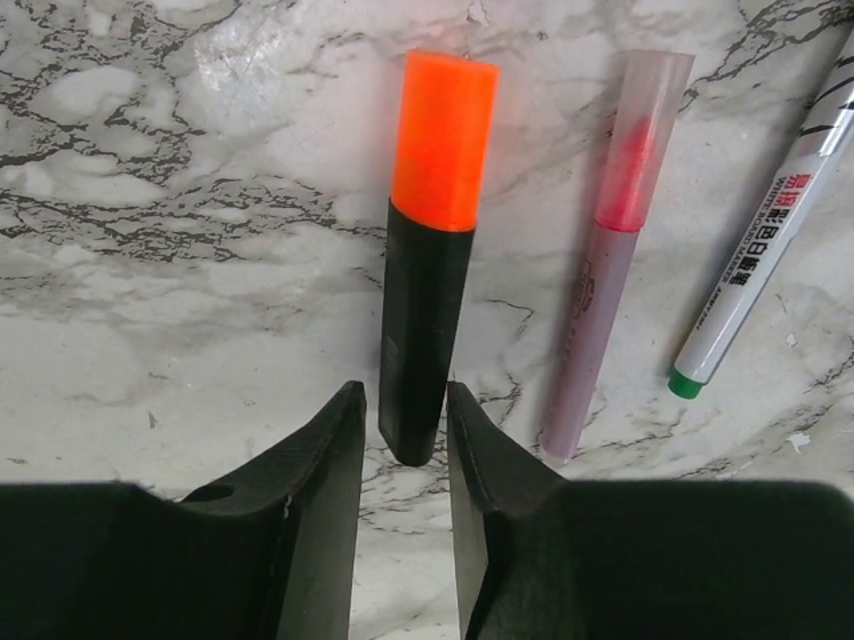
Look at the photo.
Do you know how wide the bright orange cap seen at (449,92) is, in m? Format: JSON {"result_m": 0.020}
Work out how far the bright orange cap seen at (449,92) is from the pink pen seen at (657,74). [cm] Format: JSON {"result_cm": 4.7}
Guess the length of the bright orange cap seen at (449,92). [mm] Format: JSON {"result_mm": 35}
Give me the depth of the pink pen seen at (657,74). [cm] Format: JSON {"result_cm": 11.2}
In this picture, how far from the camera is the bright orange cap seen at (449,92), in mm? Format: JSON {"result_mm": 105}
